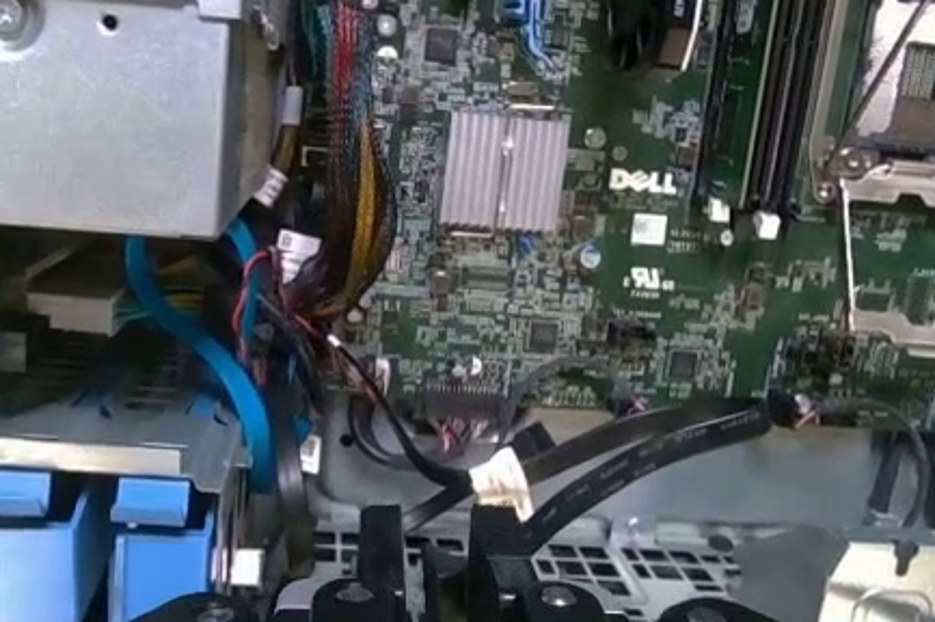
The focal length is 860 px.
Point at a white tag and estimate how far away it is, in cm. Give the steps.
Position in the image: (499, 487)
Opposite edges: (473, 497), (524, 480)
Size in pixels = √((524 − 473)² + (497 − 480)²) = 54 px
True size ≈ 1.4 cm
Distance from the camera = focal length × true size / size in pixels = 860 × 1.4 / 54 = 22.3 cm
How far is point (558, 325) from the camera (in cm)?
33.2
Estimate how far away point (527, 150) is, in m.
0.309
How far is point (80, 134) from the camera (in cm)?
16.7
